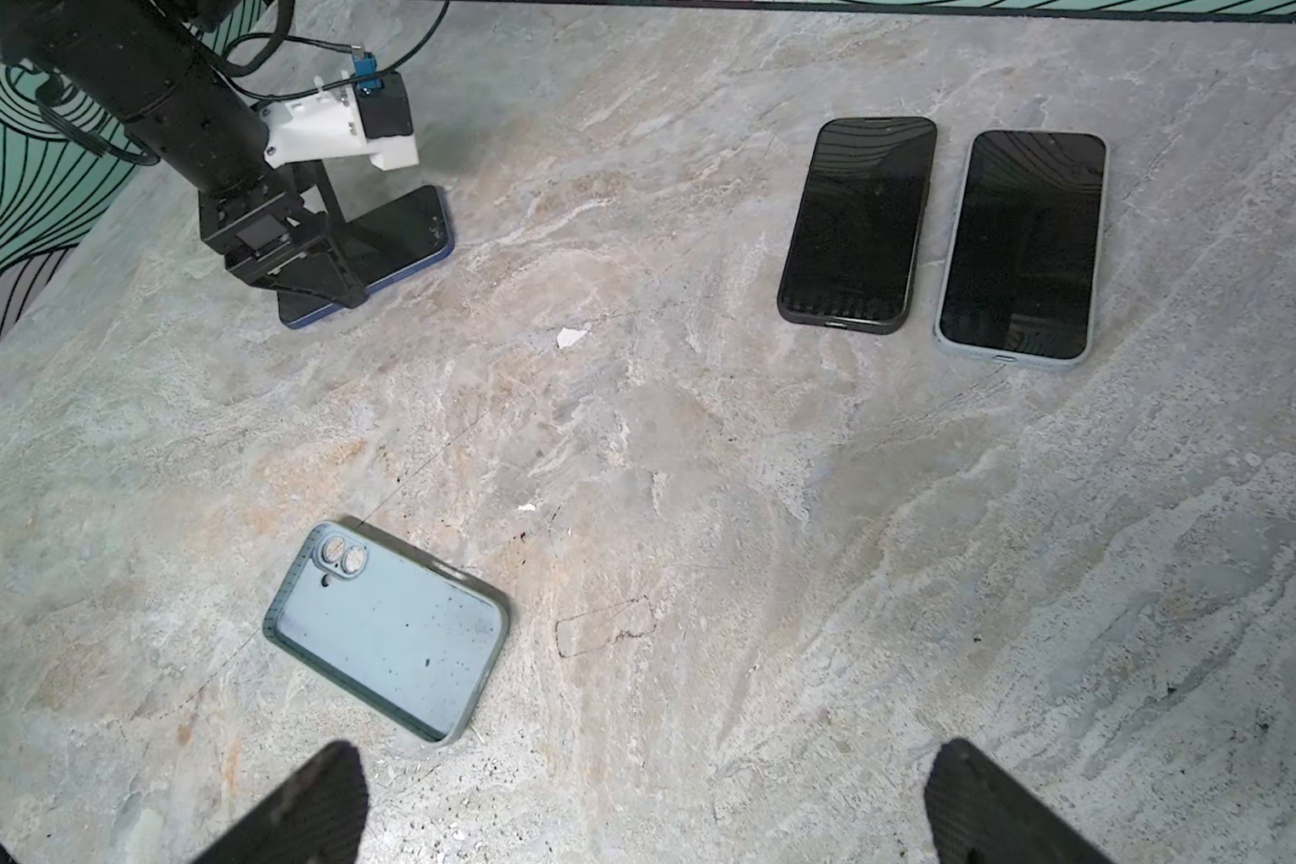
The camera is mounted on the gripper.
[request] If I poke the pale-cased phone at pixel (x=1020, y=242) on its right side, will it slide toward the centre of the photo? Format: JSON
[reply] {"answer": "yes"}
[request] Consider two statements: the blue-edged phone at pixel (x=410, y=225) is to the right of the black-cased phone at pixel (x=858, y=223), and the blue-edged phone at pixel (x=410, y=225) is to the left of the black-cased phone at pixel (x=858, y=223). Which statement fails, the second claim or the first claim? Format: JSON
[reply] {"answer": "the first claim"}
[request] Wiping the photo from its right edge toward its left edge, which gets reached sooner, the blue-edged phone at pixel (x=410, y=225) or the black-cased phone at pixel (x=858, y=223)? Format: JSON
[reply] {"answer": "the black-cased phone"}
